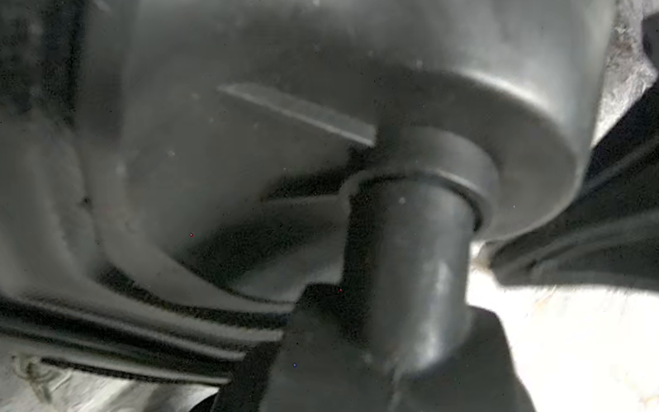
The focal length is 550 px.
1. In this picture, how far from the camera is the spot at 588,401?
The camera is 0.31 meters from the spot at 588,401.
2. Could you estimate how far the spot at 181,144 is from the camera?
It's roughly 0.07 meters from the lens.
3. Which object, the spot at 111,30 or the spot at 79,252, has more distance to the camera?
The spot at 79,252 is farther.
